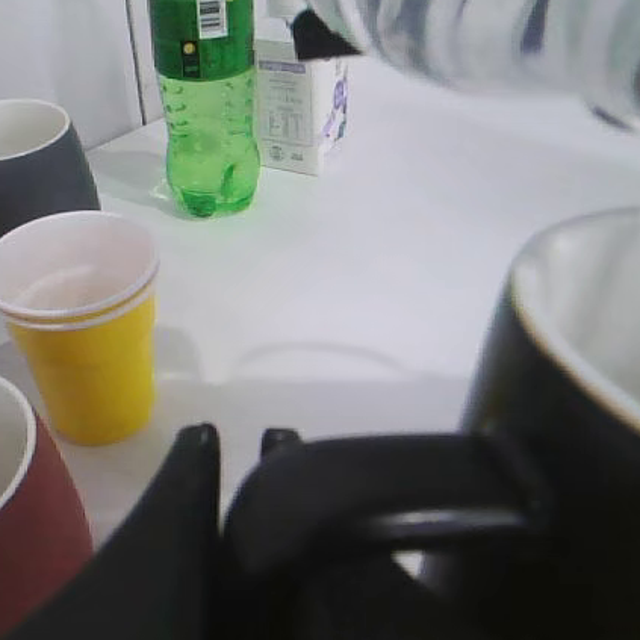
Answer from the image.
### A person stands across from the camera looking straight at it. To that person, is the bright green bottle located at [208, 88] on the right or left side of the rounded matte grey mug located at [6, 188]?
left

### If someone pokes the left side of the bright green bottle located at [208, 88] from the camera's perspective, does it slide closer or farther with respect to the rounded matte grey mug located at [6, 188]?
farther

### If we cropped this photo down to only its left half, would the yellow paper cup located at [77, 330] still be in it?
yes

### If a cord tied at the lens exactly reached the yellow paper cup located at [77, 330], would it be too short for the bright green bottle located at [208, 88]?
yes

### If a point cloud filter discards everything beyond a cutoff distance, which of the bright green bottle located at [208, 88] or the yellow paper cup located at [77, 330] could survive while the other is cut?
the yellow paper cup

